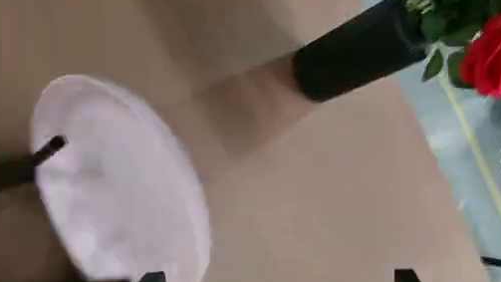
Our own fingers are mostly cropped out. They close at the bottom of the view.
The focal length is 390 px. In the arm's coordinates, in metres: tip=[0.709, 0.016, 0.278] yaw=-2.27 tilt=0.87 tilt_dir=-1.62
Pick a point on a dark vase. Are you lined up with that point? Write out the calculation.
Dark vase: at (359, 50)
Spot straight below the gripper: (99, 278)
Error right in the image: about 0.253 m
Error up in the image: about 0.291 m
Image right, in the arm's axes = (cos(yaw), sin(yaw)) = (cos(-2.27), sin(-2.27)) = (-0.644, -0.765)
Image up, in the arm's axes = (-sin(yaw), cos(yaw)) = (0.765, -0.644)
Move = error right * image right + error up * image up = 0.253 * (-0.644, -0.765) + 0.291 * (0.765, -0.644) = (0.060, -0.381) m
Goal = tip + move = (0.709, 0.016) + (0.060, -0.381) = (0.769, -0.365) m
Distance to move = sqrt(0.060^2 + (-0.381)^2) = 0.386 m
Lined up (within 0.02 m)? 0.386 >= 0.02, so no
